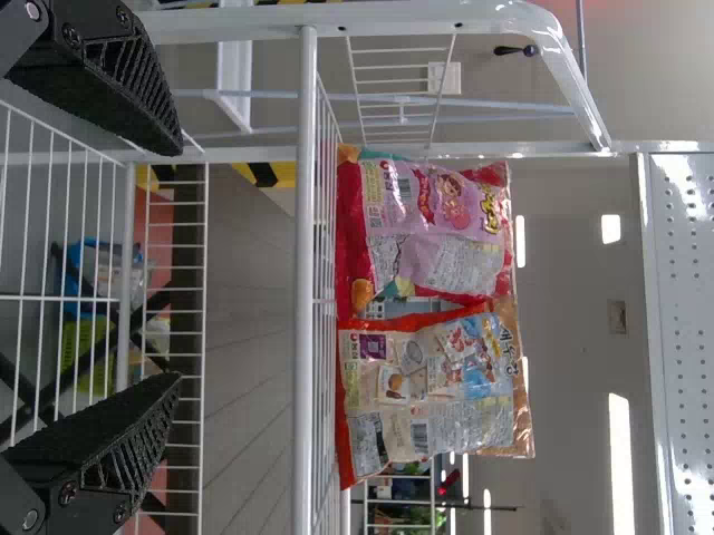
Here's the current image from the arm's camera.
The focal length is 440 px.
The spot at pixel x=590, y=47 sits 1.50 m from the camera.
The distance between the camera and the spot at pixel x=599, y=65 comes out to 1.49 m.
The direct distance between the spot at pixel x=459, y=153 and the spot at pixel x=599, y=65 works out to 1.33 m.
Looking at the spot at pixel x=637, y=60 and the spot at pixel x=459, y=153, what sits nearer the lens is the spot at pixel x=459, y=153.
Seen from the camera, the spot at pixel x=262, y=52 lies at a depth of 1.63 m.
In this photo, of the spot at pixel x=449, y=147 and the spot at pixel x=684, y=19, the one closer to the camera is the spot at pixel x=449, y=147.
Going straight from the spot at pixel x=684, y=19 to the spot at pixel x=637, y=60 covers 0.21 m.
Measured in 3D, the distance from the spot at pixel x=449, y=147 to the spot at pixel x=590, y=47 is 1.35 m.
